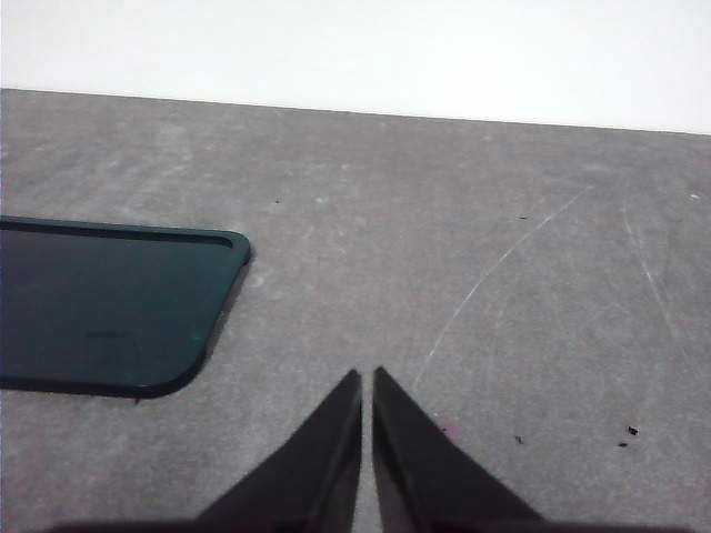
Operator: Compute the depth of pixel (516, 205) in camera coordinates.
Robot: 478 millimetres
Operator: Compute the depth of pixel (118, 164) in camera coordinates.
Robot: 501 millimetres
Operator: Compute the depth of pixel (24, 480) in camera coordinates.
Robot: 220 millimetres
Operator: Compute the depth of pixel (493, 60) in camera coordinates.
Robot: 640 millimetres
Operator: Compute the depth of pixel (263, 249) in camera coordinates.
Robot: 389 millimetres
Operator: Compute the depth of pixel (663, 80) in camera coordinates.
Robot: 643 millimetres
